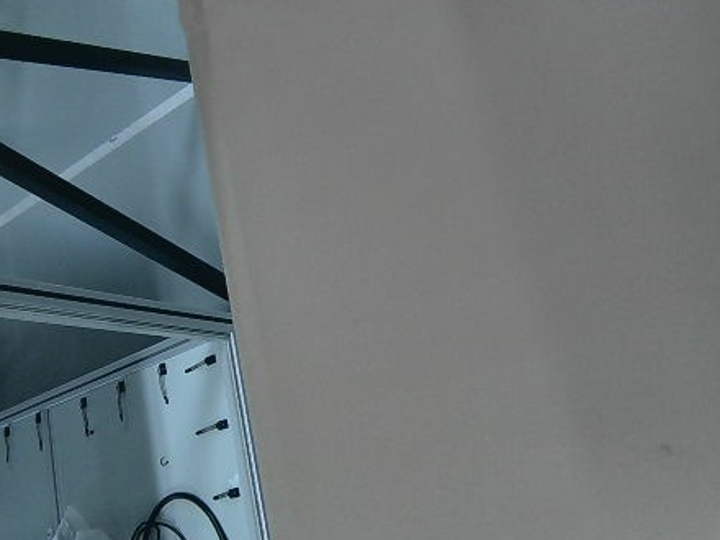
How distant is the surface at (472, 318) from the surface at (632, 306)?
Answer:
~8.1 centimeters
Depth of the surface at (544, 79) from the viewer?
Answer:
~40.0 centimeters
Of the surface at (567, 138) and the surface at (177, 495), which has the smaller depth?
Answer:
the surface at (567, 138)
